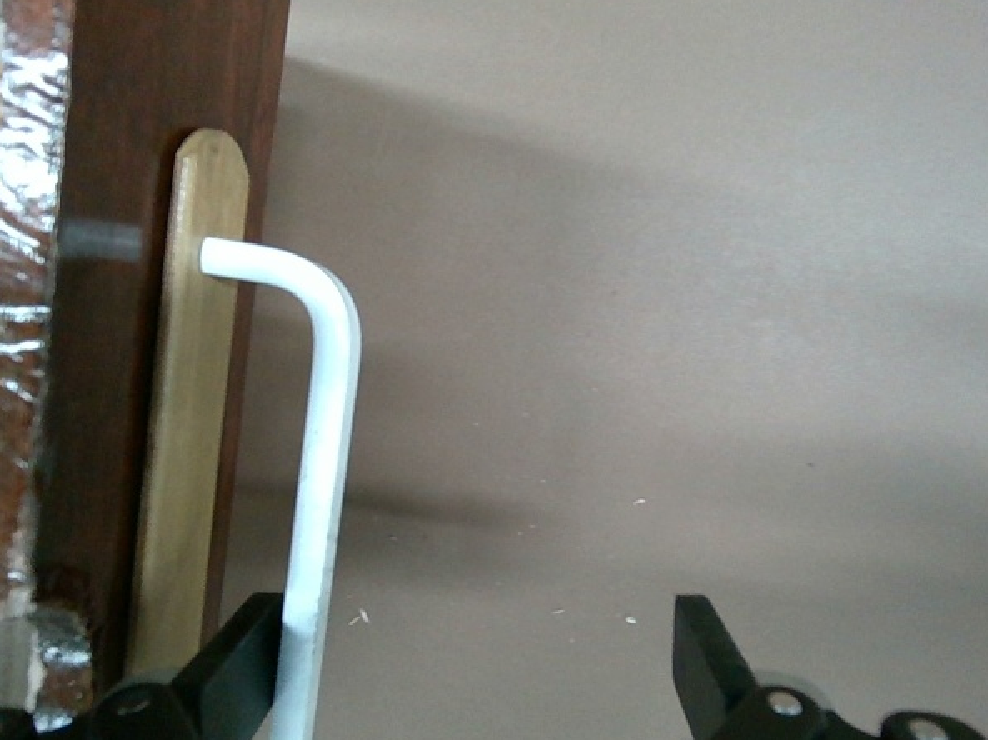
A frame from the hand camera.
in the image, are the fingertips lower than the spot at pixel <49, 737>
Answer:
no
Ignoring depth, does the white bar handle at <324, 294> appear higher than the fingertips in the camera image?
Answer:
yes
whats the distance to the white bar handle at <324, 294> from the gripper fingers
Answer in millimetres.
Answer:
93 millimeters
